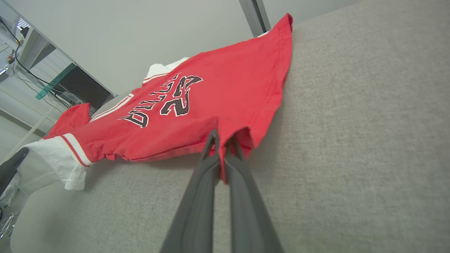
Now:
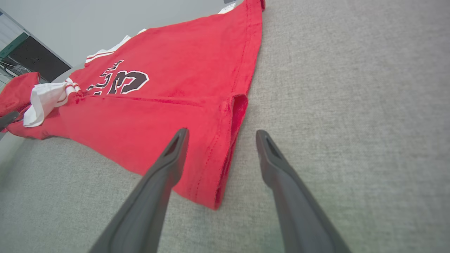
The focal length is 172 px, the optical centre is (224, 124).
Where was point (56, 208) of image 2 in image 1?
[112, 238]
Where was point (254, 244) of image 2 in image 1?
out of view
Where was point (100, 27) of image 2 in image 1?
[138, 58]
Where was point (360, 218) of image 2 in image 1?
out of view
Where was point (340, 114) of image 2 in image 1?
[394, 166]
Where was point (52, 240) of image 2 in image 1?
out of view
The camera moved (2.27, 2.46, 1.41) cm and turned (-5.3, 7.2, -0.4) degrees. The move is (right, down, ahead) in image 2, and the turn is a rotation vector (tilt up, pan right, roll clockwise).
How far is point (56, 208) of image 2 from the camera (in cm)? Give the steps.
Same point in image 1: (112, 238)
Lens distortion: too large to triangulate
Depth by eye ≈ 17.1 cm
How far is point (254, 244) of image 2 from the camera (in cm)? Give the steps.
Same point in image 1: out of view, so can't triangulate
Depth by eye ≈ 9.5 cm
